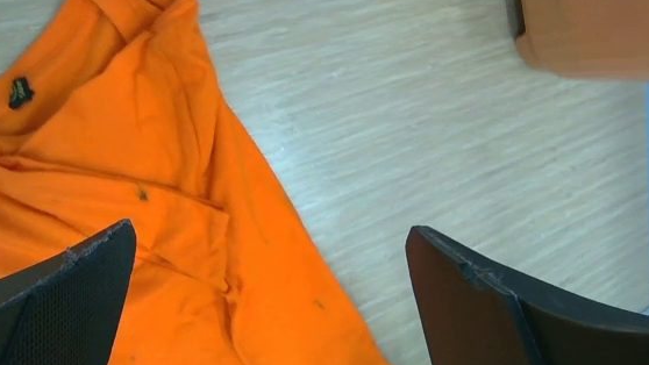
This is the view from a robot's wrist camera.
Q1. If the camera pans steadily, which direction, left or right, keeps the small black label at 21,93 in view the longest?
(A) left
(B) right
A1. A

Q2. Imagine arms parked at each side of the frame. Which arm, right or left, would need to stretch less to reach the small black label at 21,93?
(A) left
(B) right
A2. A

